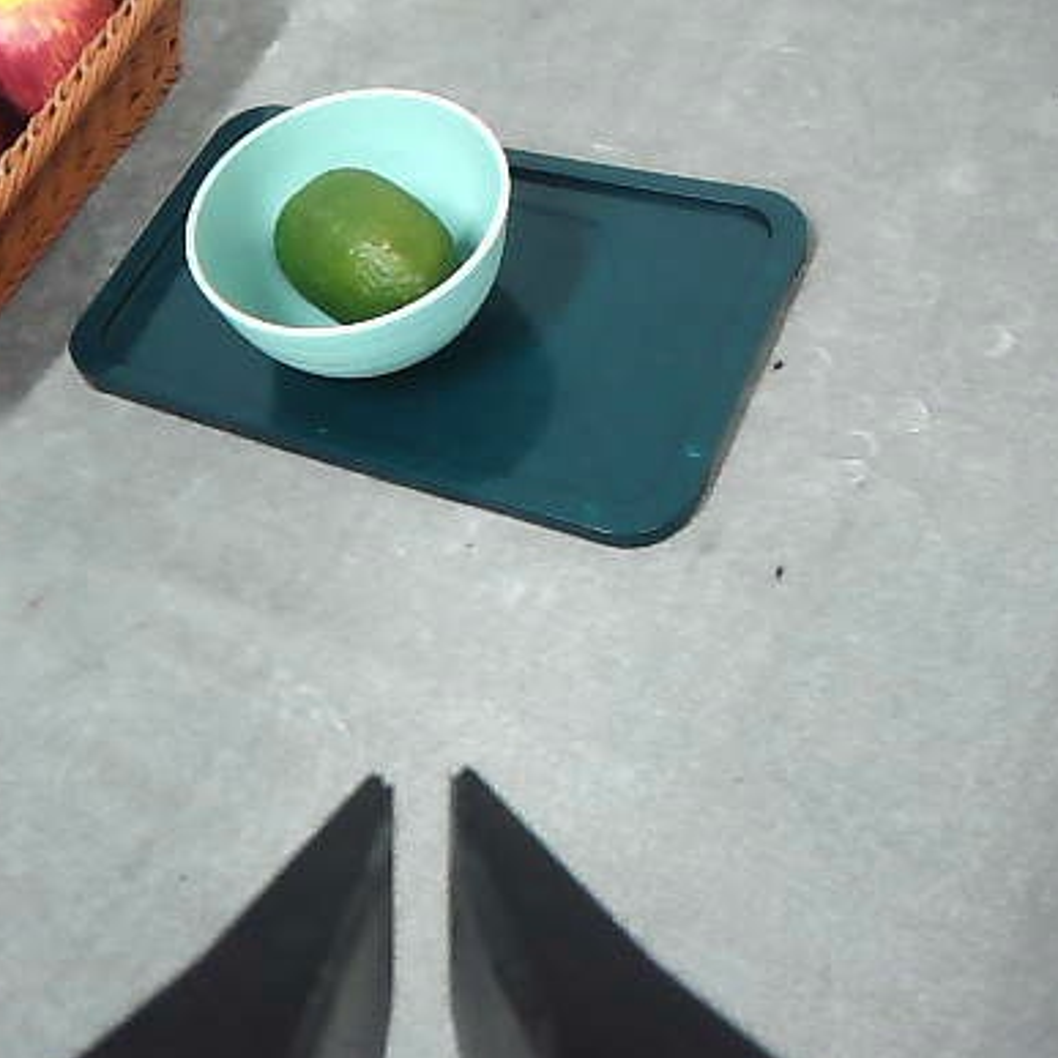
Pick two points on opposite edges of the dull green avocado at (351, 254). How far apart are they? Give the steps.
Real span ≈ 5.4 cm
Edge pixels: (307, 299), (411, 194)
Span in pixels = √((411 - 307)² + (299 - 194)²) = 148 px
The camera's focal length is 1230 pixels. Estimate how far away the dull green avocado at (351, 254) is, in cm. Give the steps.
Distance from the camera = focal length · real span / span in pixels = 1230 · 5.4 / 148 = 44.9 cm
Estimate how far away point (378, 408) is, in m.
0.47
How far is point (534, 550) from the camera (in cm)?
42.3
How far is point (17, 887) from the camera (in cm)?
39.4
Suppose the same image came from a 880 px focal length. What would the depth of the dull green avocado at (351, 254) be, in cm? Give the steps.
Distance from the camera = focal length · real span / span in pixels = 880 · 5.4 / 148 = 32.1 cm
